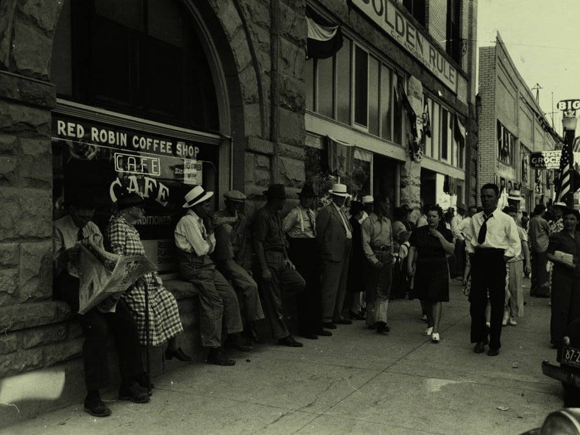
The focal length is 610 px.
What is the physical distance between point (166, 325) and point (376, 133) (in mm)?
8774

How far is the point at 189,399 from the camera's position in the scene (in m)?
5.57

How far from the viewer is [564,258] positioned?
24.5ft

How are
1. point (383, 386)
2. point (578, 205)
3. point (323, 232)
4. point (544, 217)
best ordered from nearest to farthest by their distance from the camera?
1. point (383, 386)
2. point (323, 232)
3. point (544, 217)
4. point (578, 205)

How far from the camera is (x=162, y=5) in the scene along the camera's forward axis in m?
7.40

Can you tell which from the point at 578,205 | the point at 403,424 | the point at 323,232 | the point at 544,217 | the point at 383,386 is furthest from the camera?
the point at 578,205

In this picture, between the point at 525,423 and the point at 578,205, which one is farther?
the point at 578,205

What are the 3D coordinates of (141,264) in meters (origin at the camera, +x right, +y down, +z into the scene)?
(-1.31, 0.42, 5.34)

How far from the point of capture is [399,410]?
5.26 metres

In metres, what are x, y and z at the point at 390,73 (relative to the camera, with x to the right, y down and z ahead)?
(2.36, -3.38, 14.29)

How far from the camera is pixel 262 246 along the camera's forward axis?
7842 millimetres

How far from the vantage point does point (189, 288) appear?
6.75 m

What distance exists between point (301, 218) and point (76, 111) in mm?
3656

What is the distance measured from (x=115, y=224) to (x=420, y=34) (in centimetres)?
1237

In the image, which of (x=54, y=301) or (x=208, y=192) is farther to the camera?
(x=208, y=192)

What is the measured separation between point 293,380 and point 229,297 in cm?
131

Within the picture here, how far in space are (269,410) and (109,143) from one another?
3259mm

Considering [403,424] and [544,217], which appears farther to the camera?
[544,217]

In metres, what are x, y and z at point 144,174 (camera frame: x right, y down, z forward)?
(-1.66, -0.50, 6.94)

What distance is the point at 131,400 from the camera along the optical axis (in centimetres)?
549

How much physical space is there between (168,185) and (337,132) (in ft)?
15.8

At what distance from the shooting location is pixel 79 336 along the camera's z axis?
5.40 metres

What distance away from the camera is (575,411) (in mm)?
2197
